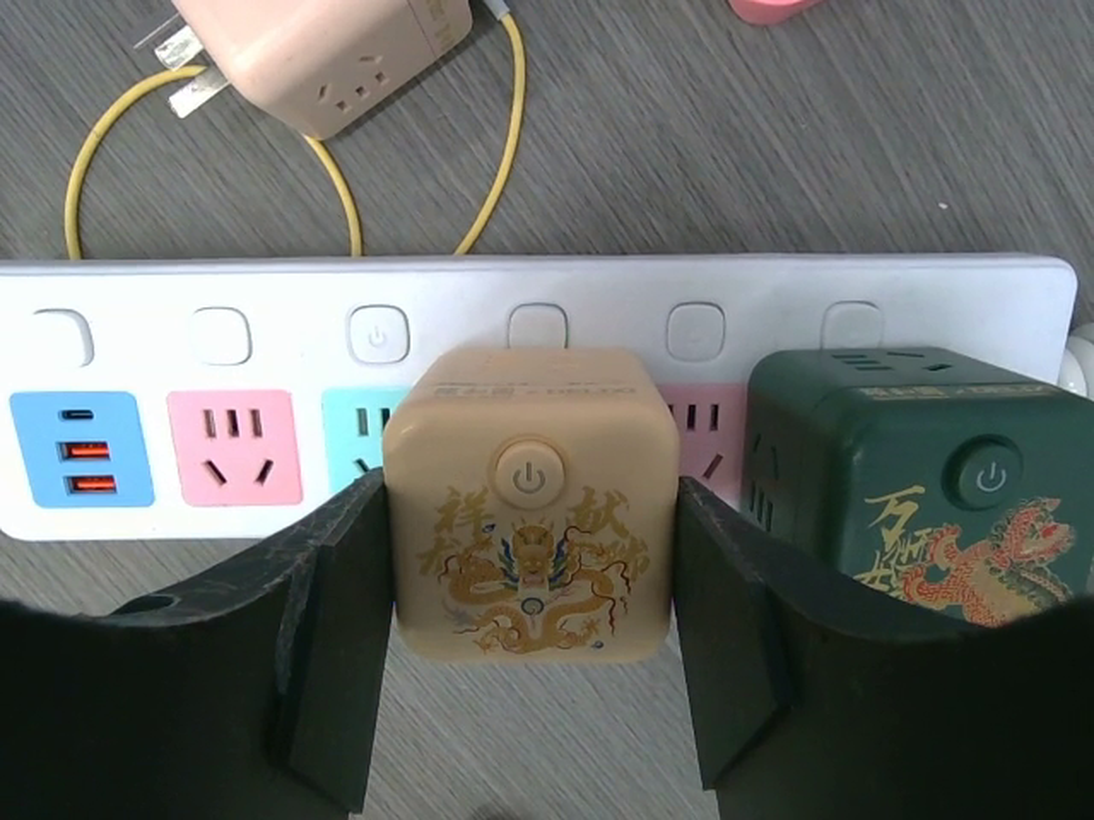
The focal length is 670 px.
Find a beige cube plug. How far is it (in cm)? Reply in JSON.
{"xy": [530, 460], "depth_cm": 11.9}
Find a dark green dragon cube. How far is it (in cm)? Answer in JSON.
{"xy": [925, 468], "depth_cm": 12.5}
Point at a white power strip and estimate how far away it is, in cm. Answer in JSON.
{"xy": [111, 342], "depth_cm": 17.4}
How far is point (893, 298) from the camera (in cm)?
17.7
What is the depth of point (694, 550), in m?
0.122
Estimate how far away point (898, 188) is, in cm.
20.2
